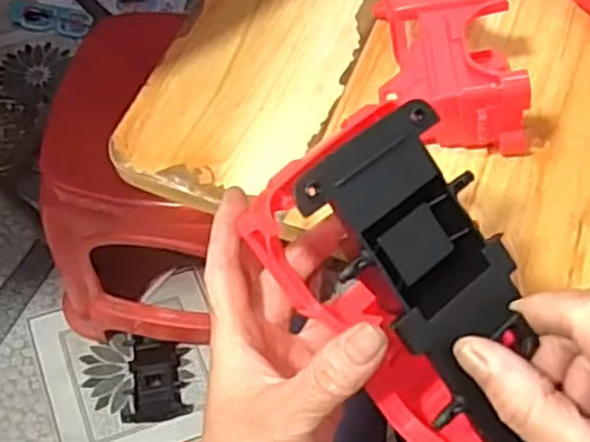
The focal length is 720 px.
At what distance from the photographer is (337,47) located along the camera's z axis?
51.7cm

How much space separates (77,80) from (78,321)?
359 mm

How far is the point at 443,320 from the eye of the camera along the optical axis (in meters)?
0.280

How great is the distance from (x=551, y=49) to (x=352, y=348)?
33.3cm

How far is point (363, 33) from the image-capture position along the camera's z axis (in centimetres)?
52.4

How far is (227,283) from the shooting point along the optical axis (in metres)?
0.339

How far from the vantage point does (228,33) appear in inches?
20.83

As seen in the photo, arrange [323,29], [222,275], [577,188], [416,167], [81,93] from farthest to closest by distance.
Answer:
[81,93], [323,29], [577,188], [222,275], [416,167]

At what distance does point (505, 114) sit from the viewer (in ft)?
1.388

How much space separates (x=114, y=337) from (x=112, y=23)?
41.4cm

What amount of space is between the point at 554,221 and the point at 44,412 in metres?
0.728

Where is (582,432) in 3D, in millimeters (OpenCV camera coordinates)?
(98, 72, 249)

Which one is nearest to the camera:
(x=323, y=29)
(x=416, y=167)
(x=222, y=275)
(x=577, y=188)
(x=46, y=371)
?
(x=416, y=167)

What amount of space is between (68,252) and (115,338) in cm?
19.4

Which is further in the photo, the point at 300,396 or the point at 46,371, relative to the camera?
the point at 46,371

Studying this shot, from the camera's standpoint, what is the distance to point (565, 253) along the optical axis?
17.45 inches

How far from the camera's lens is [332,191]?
276 mm

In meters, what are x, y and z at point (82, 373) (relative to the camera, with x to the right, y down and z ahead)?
(-0.274, 0.196, 0.964)

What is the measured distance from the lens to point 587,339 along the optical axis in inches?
9.60

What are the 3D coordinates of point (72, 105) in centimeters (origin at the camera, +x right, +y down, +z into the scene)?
(-23.4, -12.3, 75.6)

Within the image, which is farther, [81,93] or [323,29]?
[81,93]

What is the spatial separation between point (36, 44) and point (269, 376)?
107.4 cm

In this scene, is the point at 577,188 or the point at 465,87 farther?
the point at 577,188
